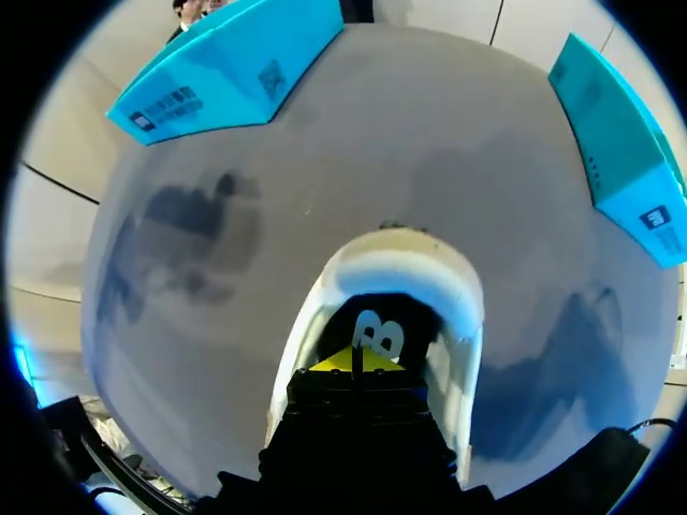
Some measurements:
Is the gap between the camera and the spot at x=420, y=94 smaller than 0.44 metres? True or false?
true
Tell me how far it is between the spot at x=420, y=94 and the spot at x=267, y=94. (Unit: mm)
172 millimetres
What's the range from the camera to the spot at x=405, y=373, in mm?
83 millimetres
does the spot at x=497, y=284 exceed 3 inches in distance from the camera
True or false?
true
